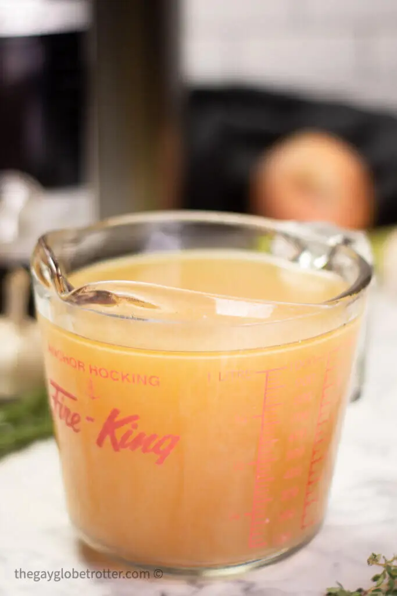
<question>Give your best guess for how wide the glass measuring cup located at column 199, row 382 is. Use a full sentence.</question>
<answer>From the image, the width of the glass measuring cup located at column 199, row 382 is estimated at 14.8 cm.</answer>
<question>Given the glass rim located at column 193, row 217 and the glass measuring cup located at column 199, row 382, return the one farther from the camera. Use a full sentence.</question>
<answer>Of the glass rim located at column 193, row 217 and the glass measuring cup located at column 199, row 382, the more distant from the viewpoint is the glass rim.</answer>
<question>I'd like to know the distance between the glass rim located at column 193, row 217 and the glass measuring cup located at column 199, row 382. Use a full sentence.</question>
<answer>Going straight from the glass rim located at column 193, row 217 to the glass measuring cup located at column 199, row 382 covers 14.5 cm.</answer>
